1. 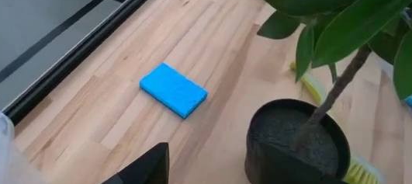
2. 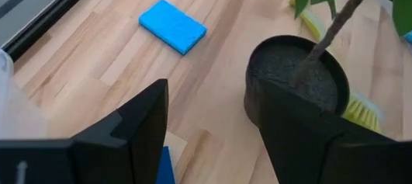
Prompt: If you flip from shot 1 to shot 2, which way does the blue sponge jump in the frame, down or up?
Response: up

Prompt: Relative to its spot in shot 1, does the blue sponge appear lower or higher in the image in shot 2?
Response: higher

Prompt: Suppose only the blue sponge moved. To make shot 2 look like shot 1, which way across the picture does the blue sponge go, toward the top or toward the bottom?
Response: toward the bottom

